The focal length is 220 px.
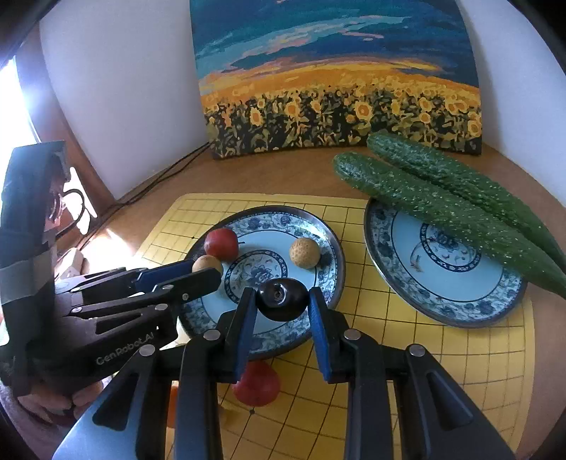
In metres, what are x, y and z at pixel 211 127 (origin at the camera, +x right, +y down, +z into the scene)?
(-0.135, -0.202, 0.348)

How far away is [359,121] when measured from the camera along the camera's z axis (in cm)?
28.3

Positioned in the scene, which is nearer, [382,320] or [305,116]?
[382,320]

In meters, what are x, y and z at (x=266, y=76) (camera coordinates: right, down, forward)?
(-0.028, -0.256, 0.279)

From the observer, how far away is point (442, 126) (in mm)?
240

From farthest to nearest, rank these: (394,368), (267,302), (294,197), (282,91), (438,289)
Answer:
(282,91) > (294,197) > (438,289) > (267,302) > (394,368)

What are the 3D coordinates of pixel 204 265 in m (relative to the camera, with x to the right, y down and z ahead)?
(-0.062, 0.023, 0.163)

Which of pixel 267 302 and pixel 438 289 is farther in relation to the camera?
pixel 438 289

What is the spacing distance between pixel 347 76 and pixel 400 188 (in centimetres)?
22.3

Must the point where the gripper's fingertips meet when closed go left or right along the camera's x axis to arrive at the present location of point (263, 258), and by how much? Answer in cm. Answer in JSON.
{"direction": "left", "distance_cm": 2.0}

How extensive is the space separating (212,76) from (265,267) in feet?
1.14

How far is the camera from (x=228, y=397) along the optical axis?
120mm

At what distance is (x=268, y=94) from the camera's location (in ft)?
0.97

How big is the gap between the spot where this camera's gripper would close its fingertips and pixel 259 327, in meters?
0.04

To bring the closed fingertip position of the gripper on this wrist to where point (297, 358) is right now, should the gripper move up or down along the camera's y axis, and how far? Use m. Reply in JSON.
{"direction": "down", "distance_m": 0.047}

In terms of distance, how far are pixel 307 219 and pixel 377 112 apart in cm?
22.0

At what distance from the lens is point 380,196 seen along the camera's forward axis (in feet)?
0.55

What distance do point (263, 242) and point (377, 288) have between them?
0.11 m

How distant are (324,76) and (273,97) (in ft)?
0.29

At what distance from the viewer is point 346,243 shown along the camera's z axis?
0.618ft

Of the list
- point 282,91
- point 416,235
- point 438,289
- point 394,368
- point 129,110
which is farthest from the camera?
point 129,110

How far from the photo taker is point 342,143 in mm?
309

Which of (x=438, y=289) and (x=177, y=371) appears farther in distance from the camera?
(x=438, y=289)

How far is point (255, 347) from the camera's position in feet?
0.45

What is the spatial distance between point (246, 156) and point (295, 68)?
0.579ft

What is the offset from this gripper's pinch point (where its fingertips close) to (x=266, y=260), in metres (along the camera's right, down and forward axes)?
(-0.017, -0.015, 0.061)

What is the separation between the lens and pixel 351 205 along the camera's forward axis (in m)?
0.22
